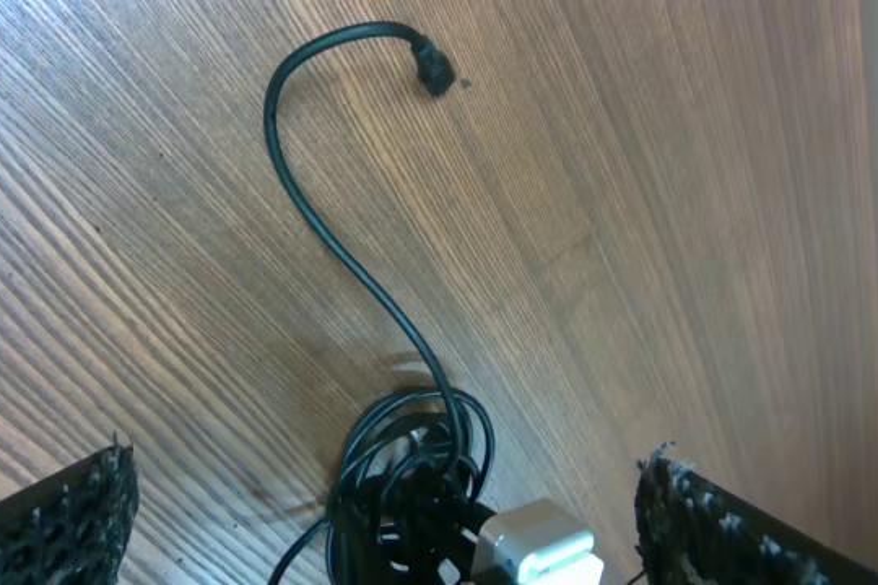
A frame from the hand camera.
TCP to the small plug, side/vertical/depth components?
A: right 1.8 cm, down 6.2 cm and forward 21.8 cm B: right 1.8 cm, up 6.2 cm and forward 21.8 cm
B
